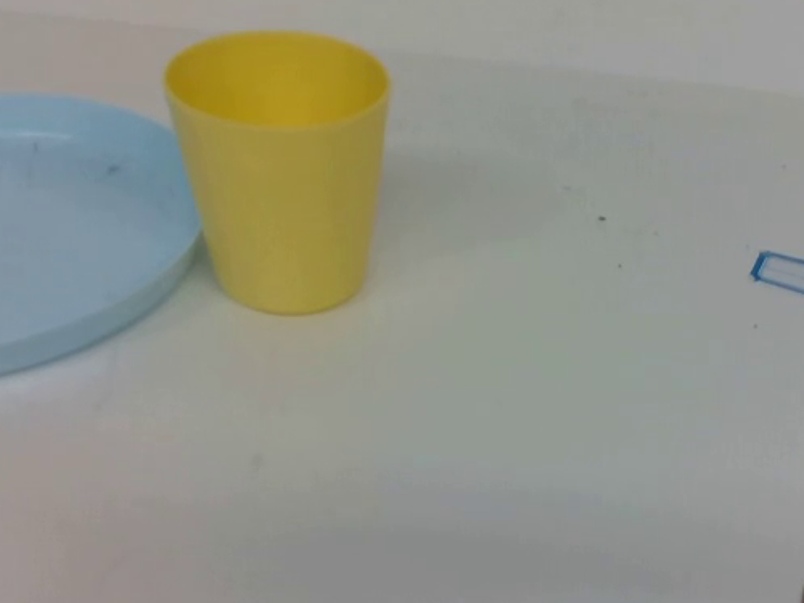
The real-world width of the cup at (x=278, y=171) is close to 0.068 m.
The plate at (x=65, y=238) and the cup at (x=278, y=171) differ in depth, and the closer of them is the cup.
